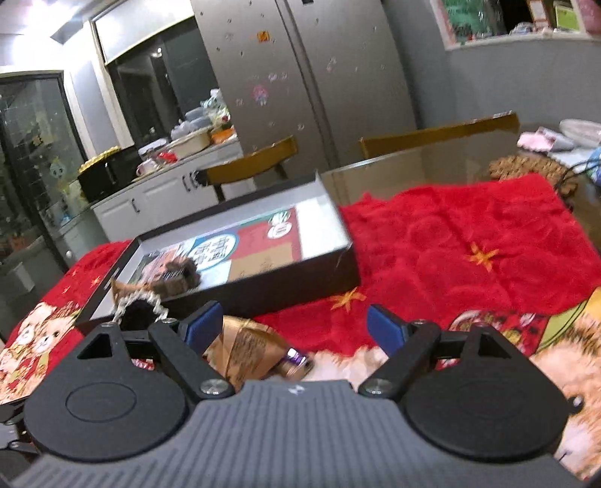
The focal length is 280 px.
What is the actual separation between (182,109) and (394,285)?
89.84 inches

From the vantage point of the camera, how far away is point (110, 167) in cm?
164.9

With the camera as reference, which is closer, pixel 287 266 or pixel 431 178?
pixel 287 266

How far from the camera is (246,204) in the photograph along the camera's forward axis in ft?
1.352

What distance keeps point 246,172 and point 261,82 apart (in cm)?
49.2

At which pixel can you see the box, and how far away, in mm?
(240, 255), 322 mm

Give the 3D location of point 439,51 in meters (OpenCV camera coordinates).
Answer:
(0.624, -0.826, 0.904)

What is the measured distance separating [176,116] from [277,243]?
7.174 ft

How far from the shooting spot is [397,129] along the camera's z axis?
4.350ft

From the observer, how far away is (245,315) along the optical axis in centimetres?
23.1

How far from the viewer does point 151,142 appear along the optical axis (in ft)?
6.871

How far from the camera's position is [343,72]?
3.889ft

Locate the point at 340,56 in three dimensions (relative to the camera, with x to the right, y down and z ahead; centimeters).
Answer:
(21.0, -89.5, 114.6)

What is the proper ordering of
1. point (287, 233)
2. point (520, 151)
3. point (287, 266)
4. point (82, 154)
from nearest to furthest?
1. point (287, 266)
2. point (287, 233)
3. point (520, 151)
4. point (82, 154)

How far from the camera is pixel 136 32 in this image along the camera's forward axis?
1548 mm

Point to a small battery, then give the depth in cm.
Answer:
[297,360], 16.9 cm

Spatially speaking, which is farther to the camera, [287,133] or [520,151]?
[287,133]

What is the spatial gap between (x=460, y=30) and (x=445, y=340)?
3.885ft

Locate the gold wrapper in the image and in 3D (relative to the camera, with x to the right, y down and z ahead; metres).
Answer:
(248, 349), at (-0.029, 0.065, 0.155)

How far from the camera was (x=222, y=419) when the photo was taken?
0.149 ft
